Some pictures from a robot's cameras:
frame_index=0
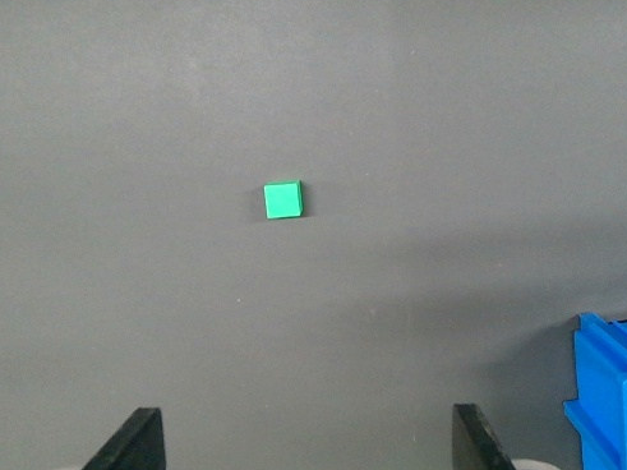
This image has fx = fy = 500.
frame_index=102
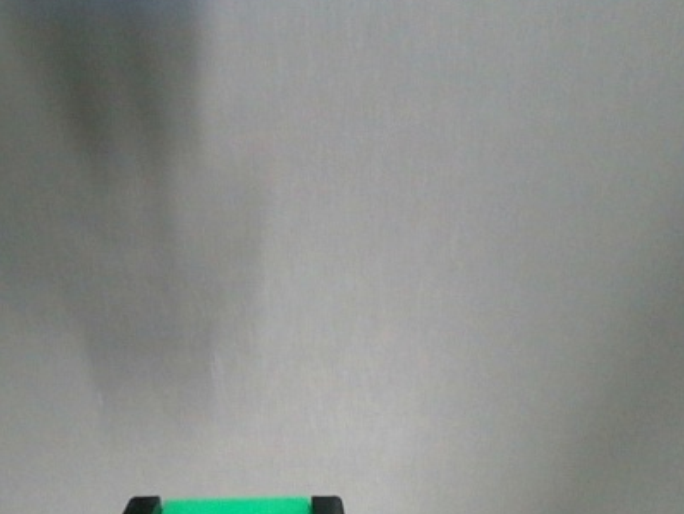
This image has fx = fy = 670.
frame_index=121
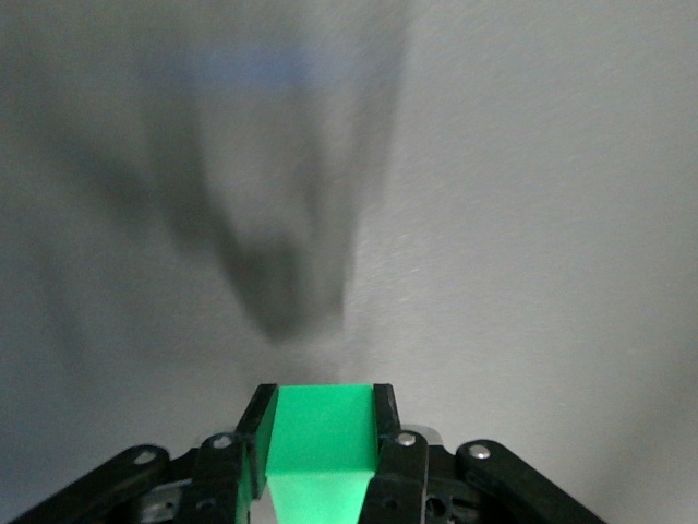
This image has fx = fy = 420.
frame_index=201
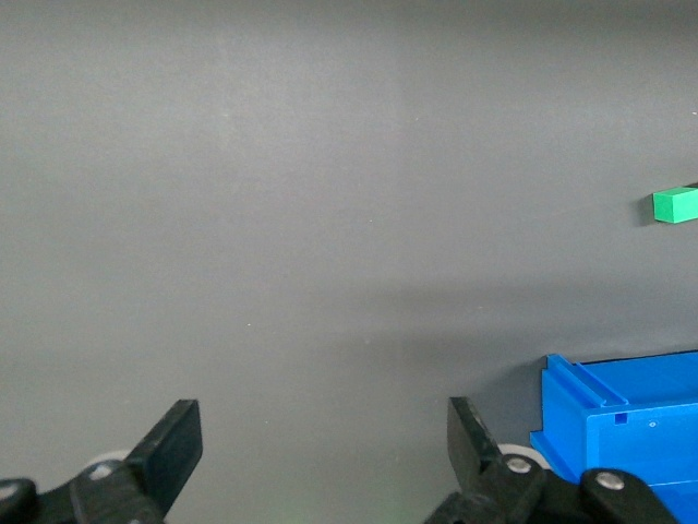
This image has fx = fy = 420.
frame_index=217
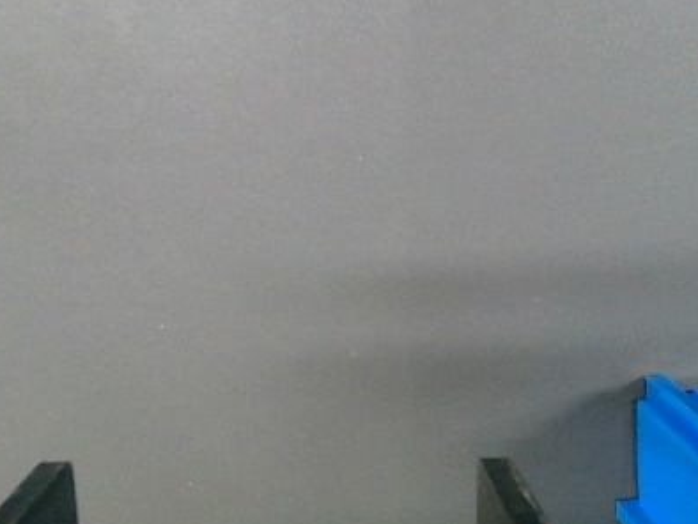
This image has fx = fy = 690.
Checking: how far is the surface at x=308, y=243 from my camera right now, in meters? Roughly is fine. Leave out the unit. 0.55
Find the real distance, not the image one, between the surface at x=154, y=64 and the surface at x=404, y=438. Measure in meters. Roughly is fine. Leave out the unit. 0.37
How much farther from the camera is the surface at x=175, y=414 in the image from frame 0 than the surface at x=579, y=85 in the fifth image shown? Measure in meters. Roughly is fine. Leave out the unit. 0.11
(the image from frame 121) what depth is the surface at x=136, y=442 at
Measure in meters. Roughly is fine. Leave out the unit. 0.22
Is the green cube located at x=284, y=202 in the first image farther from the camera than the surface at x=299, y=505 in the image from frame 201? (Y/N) N
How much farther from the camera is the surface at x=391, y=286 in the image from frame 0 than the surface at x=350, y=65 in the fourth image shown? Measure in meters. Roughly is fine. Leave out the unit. 0.08
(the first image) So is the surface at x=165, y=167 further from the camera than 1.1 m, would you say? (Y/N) N
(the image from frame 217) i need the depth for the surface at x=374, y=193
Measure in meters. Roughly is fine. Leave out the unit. 0.54
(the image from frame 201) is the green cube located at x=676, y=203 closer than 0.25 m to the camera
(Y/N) N
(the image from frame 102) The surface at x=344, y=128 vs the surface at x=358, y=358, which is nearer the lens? surface at x=344, y=128
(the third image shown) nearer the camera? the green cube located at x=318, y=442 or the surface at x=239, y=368 green cube located at x=318, y=442
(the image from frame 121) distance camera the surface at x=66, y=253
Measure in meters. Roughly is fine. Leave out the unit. 0.16
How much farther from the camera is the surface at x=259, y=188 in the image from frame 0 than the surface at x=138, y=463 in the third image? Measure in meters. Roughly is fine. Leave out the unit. 0.45
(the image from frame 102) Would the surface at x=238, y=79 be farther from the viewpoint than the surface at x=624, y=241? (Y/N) N
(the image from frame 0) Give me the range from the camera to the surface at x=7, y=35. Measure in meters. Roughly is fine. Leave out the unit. 0.54
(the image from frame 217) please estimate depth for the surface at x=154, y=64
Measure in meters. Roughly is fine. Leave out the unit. 0.51
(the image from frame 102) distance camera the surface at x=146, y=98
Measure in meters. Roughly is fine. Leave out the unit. 0.19
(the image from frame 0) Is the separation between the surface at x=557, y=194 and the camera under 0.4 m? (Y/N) N
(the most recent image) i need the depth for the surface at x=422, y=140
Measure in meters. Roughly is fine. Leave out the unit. 0.53
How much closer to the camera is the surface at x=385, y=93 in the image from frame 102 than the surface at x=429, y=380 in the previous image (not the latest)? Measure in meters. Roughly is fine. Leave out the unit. 0.37
